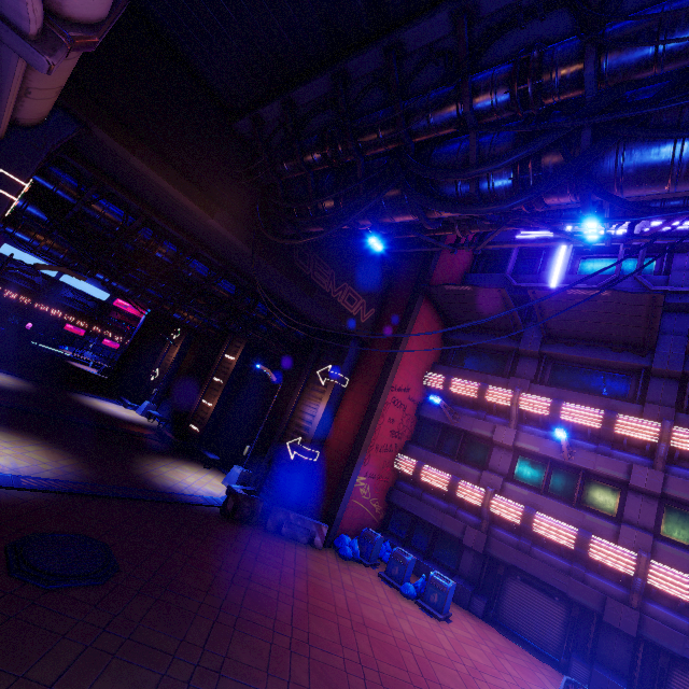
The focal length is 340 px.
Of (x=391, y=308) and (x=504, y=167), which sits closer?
(x=504, y=167)

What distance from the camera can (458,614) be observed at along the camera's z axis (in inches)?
525

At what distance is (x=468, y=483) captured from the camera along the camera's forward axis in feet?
51.2

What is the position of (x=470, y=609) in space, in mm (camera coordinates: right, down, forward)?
(5161, 10827, 14055)

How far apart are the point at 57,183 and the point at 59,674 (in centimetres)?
1280

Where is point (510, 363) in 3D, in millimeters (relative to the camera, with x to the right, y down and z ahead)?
(8374, 948, 17344)

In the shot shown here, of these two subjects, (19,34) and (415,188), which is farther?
(415,188)

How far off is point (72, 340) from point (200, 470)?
150 feet

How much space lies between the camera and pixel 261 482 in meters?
17.1

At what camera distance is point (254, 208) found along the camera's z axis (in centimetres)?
1192

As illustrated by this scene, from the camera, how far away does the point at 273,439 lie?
17.7m

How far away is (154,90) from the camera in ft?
31.1

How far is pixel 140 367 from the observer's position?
110 feet

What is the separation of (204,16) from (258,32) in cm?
150

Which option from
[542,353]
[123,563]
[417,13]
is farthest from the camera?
[542,353]

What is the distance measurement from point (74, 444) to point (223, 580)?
9.94m

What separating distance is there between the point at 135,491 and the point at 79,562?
503 centimetres

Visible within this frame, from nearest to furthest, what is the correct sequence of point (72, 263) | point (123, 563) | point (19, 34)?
point (19, 34) < point (123, 563) < point (72, 263)

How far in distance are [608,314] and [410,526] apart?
13.0 m

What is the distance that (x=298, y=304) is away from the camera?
640 inches

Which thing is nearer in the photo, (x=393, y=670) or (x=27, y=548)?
(x=27, y=548)

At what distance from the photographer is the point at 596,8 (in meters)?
5.00

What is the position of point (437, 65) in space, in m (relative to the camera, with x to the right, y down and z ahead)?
(1.94, -5.81, 7.16)
